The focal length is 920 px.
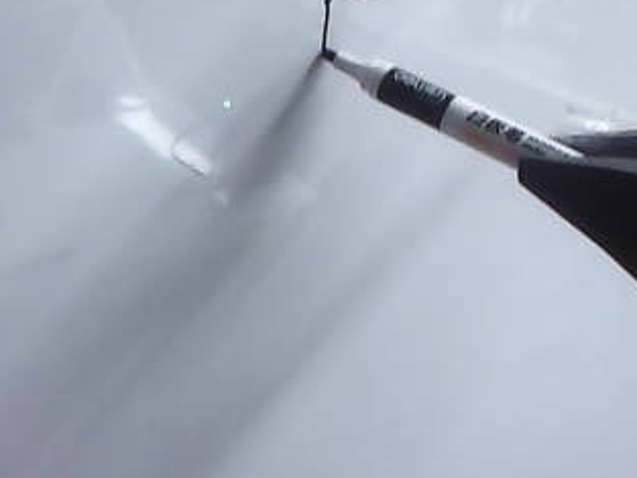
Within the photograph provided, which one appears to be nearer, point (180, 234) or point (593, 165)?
point (593, 165)

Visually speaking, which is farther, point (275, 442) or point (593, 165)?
point (275, 442)

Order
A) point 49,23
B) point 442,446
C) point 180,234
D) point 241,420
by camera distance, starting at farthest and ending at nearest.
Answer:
point 442,446
point 241,420
point 180,234
point 49,23

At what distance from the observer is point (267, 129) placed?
1.150ft

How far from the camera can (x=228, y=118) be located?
338 millimetres

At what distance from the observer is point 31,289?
32.4 cm

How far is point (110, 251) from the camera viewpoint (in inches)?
13.18

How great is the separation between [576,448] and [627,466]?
80 mm

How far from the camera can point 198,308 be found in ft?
1.21

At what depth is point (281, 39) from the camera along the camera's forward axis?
33.6cm

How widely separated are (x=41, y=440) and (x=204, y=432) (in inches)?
2.82

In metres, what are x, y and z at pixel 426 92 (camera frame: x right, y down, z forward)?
(0.039, -0.053, 0.332)

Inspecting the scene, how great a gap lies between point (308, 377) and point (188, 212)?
115 millimetres

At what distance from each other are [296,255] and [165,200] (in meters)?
0.07

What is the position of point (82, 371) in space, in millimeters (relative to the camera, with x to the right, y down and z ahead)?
(-87, 49, 352)

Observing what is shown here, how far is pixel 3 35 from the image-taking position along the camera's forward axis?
279mm

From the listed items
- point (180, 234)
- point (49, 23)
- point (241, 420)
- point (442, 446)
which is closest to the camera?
point (49, 23)

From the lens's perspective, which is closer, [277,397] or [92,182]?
[92,182]

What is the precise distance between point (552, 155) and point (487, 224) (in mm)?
144

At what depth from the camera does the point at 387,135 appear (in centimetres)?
38.7

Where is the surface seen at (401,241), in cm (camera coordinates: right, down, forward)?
(3.8, 0.1, 41.9)

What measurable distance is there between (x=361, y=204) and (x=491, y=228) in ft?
0.29

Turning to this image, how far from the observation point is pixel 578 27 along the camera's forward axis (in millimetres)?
426
